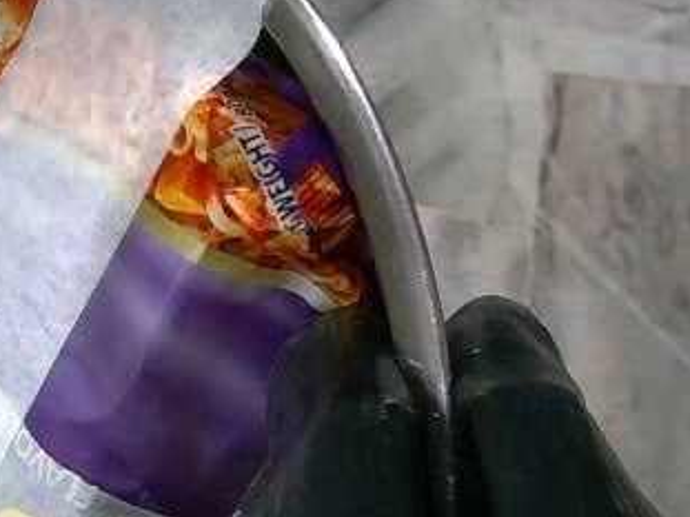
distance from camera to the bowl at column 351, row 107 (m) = 0.093
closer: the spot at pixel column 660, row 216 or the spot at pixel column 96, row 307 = spot at pixel column 96, row 307
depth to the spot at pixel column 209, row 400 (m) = 0.111
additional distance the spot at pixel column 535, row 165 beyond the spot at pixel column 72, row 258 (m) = 0.967
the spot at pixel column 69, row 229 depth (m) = 0.112
